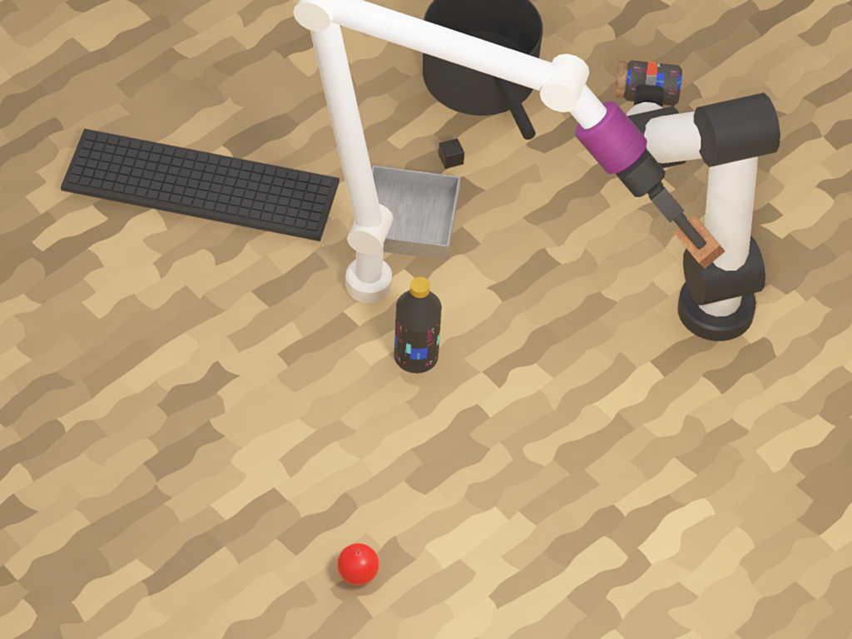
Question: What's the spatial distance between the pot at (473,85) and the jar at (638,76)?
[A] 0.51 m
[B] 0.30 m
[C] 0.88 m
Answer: B

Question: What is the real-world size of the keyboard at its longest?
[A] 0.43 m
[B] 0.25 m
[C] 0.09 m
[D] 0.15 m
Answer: A

